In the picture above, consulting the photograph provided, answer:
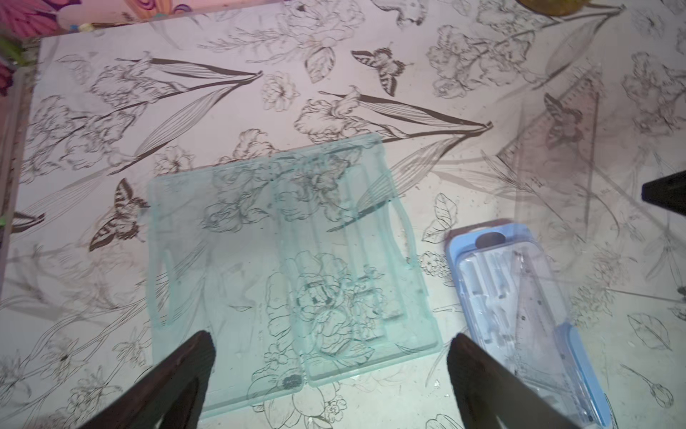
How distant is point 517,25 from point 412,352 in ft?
1.63

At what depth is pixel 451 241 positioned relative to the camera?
0.29 meters

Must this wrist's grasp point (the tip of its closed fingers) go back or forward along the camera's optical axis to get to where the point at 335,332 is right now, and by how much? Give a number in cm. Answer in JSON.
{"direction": "forward", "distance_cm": 17.6}

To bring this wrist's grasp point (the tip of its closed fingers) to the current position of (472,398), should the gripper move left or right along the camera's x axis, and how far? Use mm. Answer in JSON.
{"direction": "right", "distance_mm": 48}

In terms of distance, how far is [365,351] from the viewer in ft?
0.88

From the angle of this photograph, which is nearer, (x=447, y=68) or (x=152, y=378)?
(x=152, y=378)

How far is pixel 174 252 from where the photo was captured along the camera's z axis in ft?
0.97

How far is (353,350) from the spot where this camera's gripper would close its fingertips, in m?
0.20

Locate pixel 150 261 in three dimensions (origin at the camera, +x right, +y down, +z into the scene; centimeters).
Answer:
(-22.1, 5.8, 29.3)

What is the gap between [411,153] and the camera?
13.03 inches

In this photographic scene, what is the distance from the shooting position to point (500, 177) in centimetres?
32.2

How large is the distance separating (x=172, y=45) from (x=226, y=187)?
0.25 meters

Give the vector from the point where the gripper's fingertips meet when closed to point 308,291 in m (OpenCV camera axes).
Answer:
(-0.028, 0.039, 0.188)

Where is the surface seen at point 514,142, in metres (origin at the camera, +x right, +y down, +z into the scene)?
(0.256, -0.089, 0.336)

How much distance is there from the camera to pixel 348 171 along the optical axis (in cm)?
32.4

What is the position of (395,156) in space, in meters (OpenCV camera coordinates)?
(0.087, -0.069, 0.330)

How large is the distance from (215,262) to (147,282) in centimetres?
8.2

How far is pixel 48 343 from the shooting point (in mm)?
269

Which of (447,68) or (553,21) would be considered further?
(553,21)

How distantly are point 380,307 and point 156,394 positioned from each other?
0.24 m

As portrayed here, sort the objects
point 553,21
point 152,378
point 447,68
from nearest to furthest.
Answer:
point 152,378
point 447,68
point 553,21

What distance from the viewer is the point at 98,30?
1.281 ft

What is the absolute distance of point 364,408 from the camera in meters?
0.25

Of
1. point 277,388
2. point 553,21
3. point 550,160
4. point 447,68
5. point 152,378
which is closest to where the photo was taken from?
point 152,378

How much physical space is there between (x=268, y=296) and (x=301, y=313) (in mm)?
42

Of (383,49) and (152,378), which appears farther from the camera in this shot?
(383,49)

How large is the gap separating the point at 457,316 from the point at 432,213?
0.12 meters
